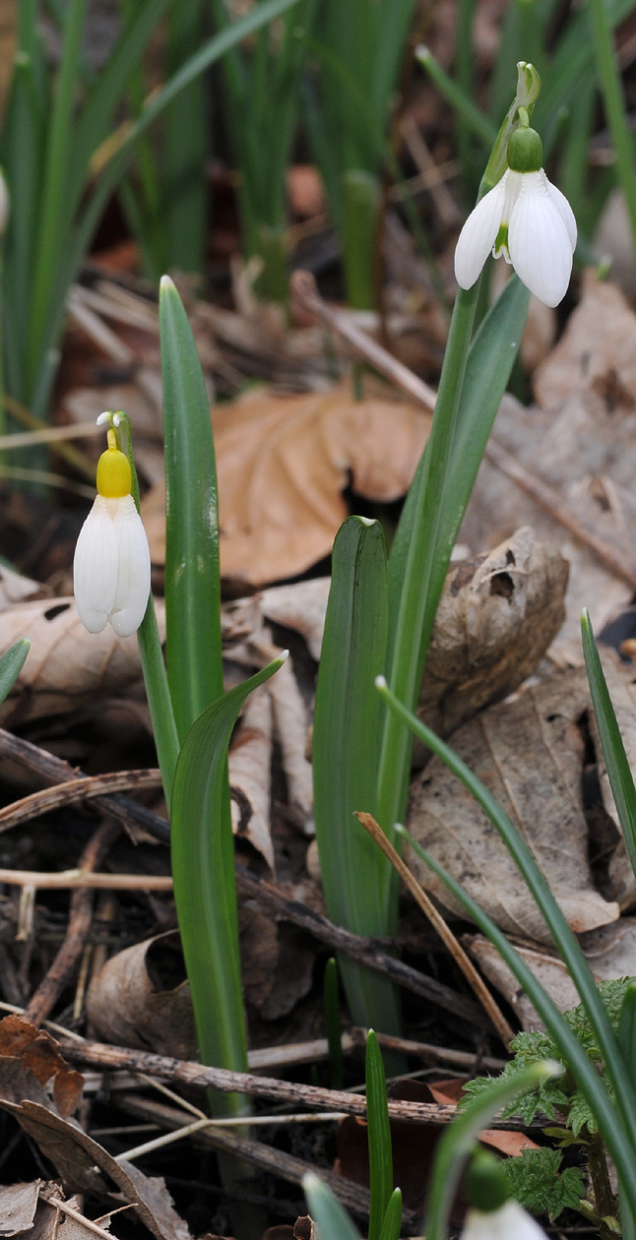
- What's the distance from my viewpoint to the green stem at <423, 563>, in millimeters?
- roughly 243 mm
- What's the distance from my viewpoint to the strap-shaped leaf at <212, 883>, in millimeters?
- roughly 252 mm
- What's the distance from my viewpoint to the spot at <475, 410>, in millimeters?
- roughly 268 mm
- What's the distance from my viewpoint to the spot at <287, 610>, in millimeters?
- roughly 348 mm
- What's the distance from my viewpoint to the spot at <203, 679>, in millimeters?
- roughly 259 mm
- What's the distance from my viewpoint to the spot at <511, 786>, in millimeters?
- roughly 303 mm
